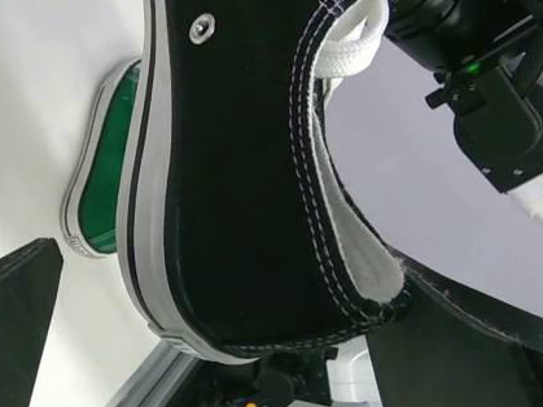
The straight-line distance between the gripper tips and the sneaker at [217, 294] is 2 centimeters.
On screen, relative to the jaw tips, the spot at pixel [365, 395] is lower.
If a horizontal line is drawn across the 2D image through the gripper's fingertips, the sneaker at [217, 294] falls below it.
